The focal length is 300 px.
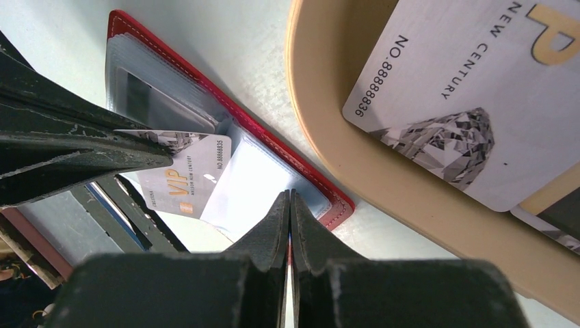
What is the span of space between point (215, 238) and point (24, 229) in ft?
1.756

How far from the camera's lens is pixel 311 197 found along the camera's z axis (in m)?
0.148

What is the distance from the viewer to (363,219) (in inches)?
5.69

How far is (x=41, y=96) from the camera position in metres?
0.114

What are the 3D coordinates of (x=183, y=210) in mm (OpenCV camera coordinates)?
(-73, 31, 197)

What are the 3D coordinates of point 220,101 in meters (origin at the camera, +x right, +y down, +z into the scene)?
(-0.036, -0.031, 0.147)

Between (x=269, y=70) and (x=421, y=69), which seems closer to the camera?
(x=421, y=69)

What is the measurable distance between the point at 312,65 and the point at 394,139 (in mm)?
32

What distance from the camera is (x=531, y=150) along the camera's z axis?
7.0cm

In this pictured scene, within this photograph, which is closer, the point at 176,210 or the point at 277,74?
the point at 277,74

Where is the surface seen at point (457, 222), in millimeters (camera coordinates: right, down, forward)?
(45, 16, 80)

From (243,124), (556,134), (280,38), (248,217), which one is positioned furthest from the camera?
(248,217)

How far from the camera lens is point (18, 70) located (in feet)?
0.366

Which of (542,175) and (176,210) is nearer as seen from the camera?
(542,175)

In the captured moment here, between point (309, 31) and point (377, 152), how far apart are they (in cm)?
4.1

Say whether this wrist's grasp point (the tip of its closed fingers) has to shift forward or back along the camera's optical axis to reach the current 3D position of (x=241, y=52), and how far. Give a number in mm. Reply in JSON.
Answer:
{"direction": "back", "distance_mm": 20}

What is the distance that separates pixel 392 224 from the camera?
0.451 feet

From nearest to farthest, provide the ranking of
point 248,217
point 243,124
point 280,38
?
point 280,38 < point 243,124 < point 248,217

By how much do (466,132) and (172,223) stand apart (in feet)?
0.795

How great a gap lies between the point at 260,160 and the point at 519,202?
0.104 metres

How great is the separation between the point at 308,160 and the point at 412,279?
4.38 inches

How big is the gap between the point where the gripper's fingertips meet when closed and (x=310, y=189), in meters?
0.012

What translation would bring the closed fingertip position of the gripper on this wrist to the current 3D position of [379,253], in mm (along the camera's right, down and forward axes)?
(46, 29, 2)

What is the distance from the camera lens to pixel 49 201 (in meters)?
0.401

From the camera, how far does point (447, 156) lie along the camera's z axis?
0.264 ft

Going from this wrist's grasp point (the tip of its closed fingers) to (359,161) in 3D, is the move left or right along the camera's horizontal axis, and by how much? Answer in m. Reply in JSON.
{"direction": "right", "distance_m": 0.021}

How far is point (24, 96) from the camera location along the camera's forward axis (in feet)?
0.362
